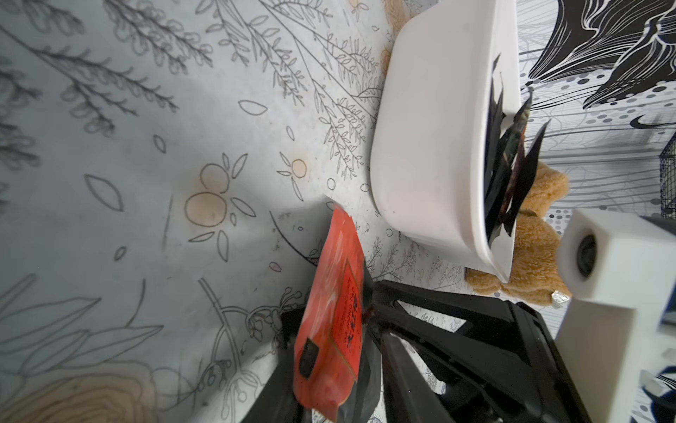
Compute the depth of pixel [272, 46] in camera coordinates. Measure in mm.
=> It's about 93 millimetres away.
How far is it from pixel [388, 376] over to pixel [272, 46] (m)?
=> Around 0.121 metres.
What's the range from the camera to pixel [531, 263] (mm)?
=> The camera is 351 millimetres from pixel [531, 263].
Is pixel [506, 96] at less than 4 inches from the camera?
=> No.
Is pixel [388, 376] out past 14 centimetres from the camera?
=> No.
